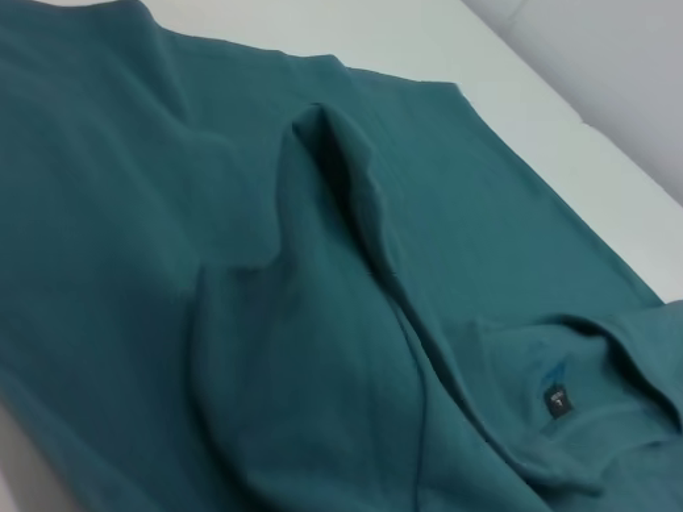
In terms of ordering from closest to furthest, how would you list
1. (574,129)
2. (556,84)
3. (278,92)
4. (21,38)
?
(21,38) → (278,92) → (574,129) → (556,84)

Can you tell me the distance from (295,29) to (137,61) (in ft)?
0.729

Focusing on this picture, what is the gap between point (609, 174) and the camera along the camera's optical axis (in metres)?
0.837

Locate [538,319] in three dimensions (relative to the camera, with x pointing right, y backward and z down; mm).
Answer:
(118, -482, 38)

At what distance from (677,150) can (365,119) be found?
20.60 inches

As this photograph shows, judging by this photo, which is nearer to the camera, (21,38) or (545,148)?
(21,38)

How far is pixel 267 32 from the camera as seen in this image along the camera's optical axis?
0.591m

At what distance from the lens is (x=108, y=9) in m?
0.455

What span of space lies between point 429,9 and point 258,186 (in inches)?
23.66

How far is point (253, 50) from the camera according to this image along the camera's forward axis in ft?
1.768

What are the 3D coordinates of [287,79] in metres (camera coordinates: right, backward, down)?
(-0.036, -0.535, -0.118)

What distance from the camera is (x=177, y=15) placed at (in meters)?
0.523

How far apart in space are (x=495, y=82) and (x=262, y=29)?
0.347m

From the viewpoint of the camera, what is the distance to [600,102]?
0.991 m

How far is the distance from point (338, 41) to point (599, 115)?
1.494 feet

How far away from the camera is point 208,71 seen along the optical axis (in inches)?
18.86

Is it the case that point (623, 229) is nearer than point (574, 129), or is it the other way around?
point (623, 229)

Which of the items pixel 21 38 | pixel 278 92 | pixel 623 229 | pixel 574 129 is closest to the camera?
pixel 21 38

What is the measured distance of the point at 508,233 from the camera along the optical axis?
0.553m

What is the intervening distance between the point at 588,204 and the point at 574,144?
6.01 inches

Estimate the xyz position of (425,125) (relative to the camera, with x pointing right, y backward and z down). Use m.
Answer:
(0.065, -0.623, -0.101)

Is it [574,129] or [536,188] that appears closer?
[536,188]

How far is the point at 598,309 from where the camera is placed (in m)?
0.541
